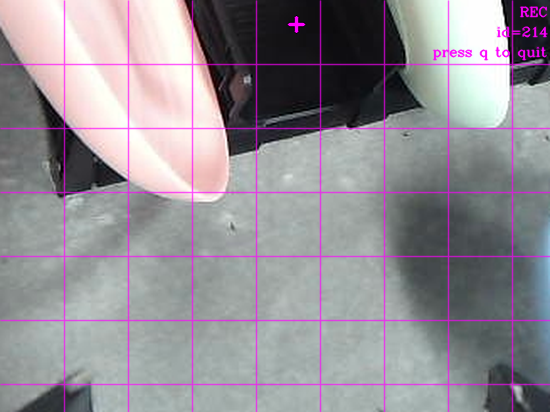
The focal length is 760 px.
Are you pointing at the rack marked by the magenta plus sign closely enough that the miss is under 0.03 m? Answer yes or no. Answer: Yes
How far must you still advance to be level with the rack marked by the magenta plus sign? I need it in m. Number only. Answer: 0.330
